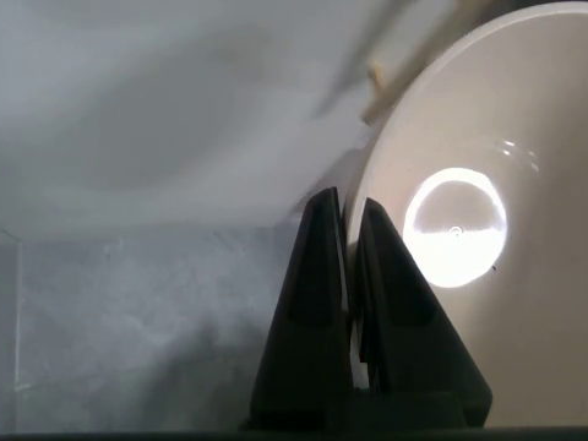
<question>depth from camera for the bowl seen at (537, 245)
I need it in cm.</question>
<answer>about 18.5 cm</answer>
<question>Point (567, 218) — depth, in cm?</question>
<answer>about 18.0 cm</answer>
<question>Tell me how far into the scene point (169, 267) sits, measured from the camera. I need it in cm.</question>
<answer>about 71.4 cm</answer>
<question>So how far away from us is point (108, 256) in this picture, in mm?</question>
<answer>about 682 mm</answer>
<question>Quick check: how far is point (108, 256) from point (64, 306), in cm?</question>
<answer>about 10.0 cm</answer>
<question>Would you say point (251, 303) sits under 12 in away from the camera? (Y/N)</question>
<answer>N</answer>
